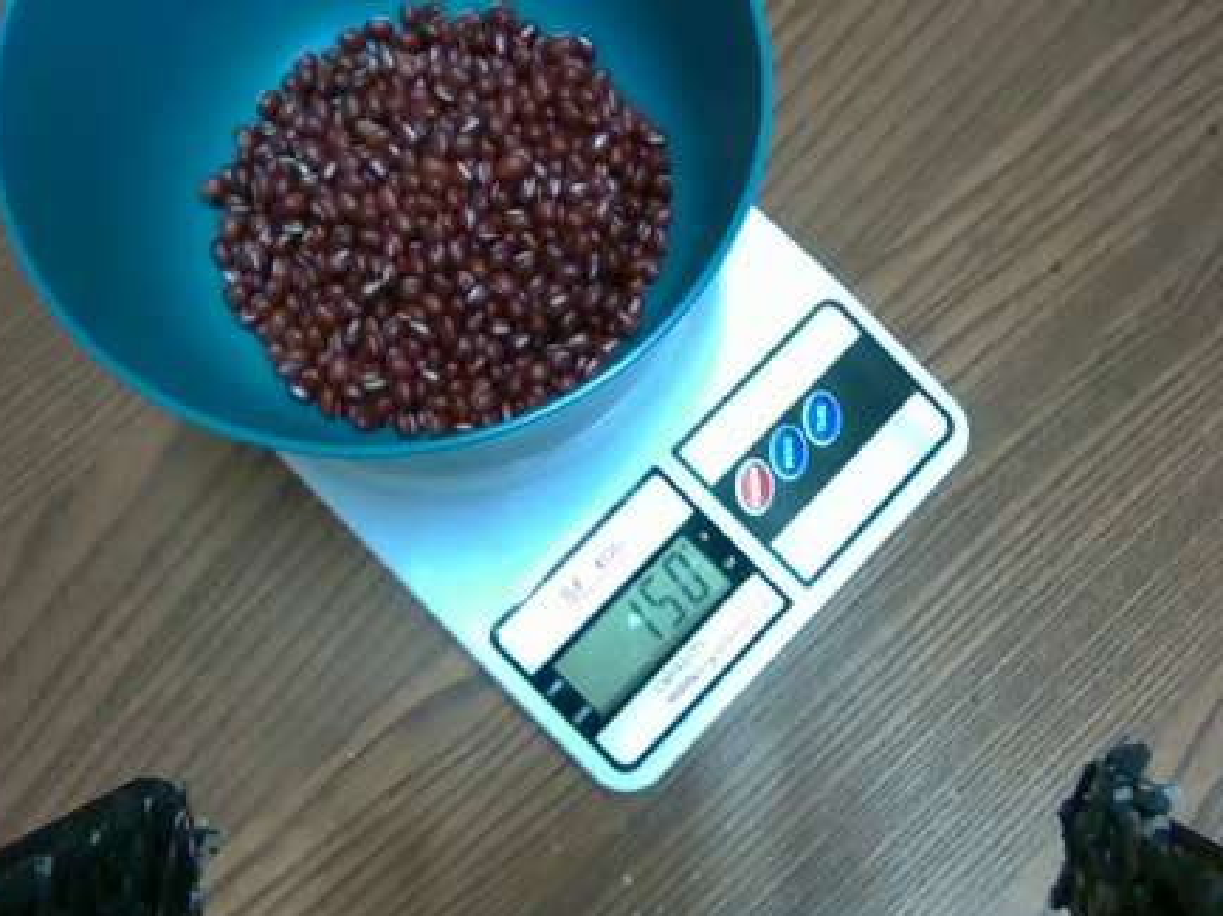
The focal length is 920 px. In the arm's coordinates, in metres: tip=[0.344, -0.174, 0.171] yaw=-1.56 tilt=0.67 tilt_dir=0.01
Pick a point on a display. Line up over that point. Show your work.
Display: pixel (677, 587)
Going straight down, the gripper lands at: (634, 754)
Offset right in the picture ≈ 0.012 m
Offset up in the picture ≈ 0.047 m
Picture right, in the arm's axes = (cos(yaw), sin(yaw)) = (cos(-1.56), sin(-1.56)) = (0.011, -1.000)
Picture up, in the arm's axes = (-sin(yaw), cos(yaw)) = (1.000, 0.011)
Move = offset right × picture right + offset up × picture up = 0.012 × (0.011, -1.000) + 0.047 × (1.000, 0.011) = (0.047, -0.011) m
Target = tip + move = (0.344, -0.174) + (0.047, -0.011) = (0.391, -0.185) m
Distance to move = √(0.047² + (-0.011)²) = 0.048 m
Already lined up (within 0.02 m)? 0.048 ≥ 0.02, so no
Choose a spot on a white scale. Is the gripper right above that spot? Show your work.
White scale: pixel (621, 545)
Going straight down, the gripper lands at: (634, 754)
Offset right in the picture ≈ -0.004 m
Offset up in the picture ≈ 0.058 m
Picture right, in the arm's axes = (cos(yaw), sin(yaw)) = (cos(-1.56), sin(-1.56)) = (0.011, -1.000)
Picture up, in the arm's axes = (-sin(yaw), cos(yaw)) = (1.000, 0.011)
Move = offset right × picture right + offset up × picture up = -0.004 × (0.011, -1.000) + 0.058 × (1.000, 0.011) = (0.058, 0.005) m
Target = tip + move = (0.344, -0.174) + (0.058, 0.005) = (0.402, -0.169) m
Distance to move = √(0.058² + 0.005²) = 0.058 m
Lined up (within 0.02 m)? 0.058 ≥ 0.02, so no
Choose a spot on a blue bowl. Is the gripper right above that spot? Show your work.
Blue bowl: pixel (125, 80)
Going straight down, the gripper lands at: (634, 754)
Offset right in the picture ≈ -0.128 m
Offset up in the picture ≈ 0.163 m
Picture right, in the arm's axes = (cos(yaw), sin(yaw)) = (cos(-1.56), sin(-1.56)) = (0.011, -1.000)
Picture up, in the arm's axes = (-sin(yaw), cos(yaw)) = (1.000, 0.011)
Move = offset right × picture right + offset up × picture up = -0.128 × (0.011, -1.000) + 0.163 × (1.000, 0.011) = (0.162, 0.130) m
Target = tip + move = (0.344, -0.174) + (0.162, 0.130) = (0.506, -0.044) m
Distance to move = √(0.162² + 0.130²) = 0.208 m
Lined up (within 0.02 m)? 0.208 ≥ 0.02, so no
